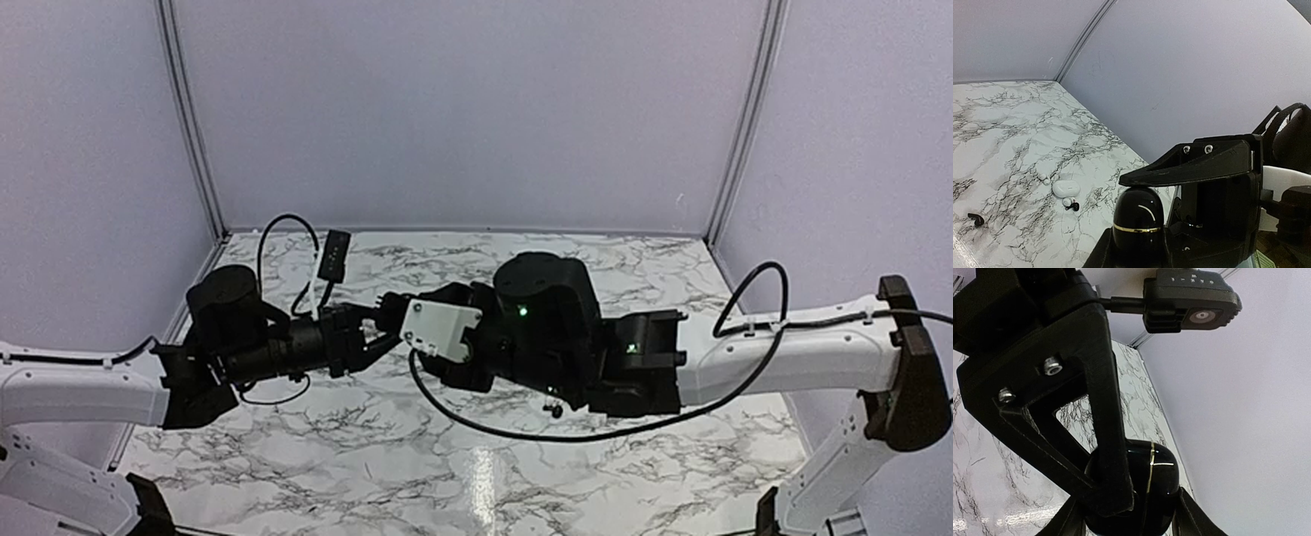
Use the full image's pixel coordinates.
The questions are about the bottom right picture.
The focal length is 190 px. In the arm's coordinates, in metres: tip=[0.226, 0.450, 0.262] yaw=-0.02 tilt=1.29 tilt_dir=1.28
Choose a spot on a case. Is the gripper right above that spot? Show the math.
Case: at (1157, 482)
Spot straight below the gripper: (1129, 498)
Offset right in the picture ~ -0.005 m (measured parallel to the ground, though from here the point appears right of the landing spot)
Offset up in the picture ~ 0.002 m
Picture right, in the arm's axes = (cos(yaw), sin(yaw)) = (cos(-0.02), sin(-0.02)) = (1.000, -0.020)
Picture up, in the arm's axes = (-sin(yaw), cos(yaw)) = (0.020, 1.000)
Move = offset right * picture right + offset up * picture up = -0.005 * (1.000, -0.020) + 0.002 * (0.020, 1.000) = (-0.005, 0.002) m
New position = tip + move = (0.226, 0.450) + (-0.005, 0.002) = (0.221, 0.452) m
Length of the move = sqrt((-0.005)**2 + 0.002**2) = 0.005 m
Lined up (within 0.02 m)? 0.005 < 0.02, so yes
